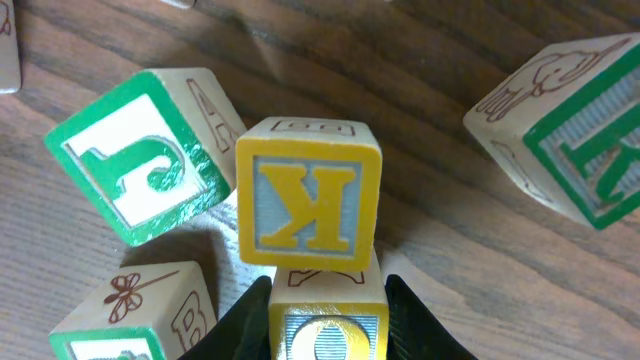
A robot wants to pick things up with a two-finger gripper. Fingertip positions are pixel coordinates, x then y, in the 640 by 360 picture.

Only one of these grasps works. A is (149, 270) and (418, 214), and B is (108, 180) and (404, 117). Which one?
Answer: B

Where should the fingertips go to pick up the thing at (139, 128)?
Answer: [[232, 248], [253, 39]]

